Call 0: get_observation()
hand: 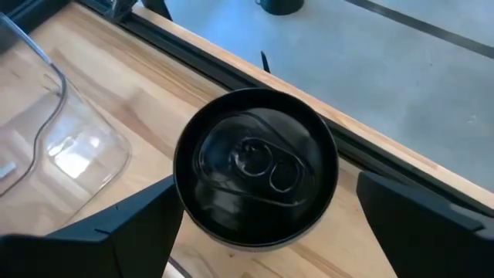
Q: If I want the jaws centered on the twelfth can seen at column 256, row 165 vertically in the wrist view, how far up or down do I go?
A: up 0.7 inches
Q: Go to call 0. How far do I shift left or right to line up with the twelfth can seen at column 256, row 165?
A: left 0.3 inches
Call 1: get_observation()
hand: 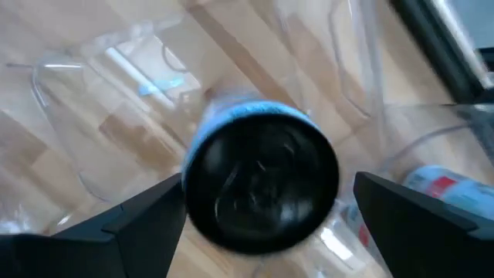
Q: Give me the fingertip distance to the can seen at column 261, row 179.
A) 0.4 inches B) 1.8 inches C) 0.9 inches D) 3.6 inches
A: C
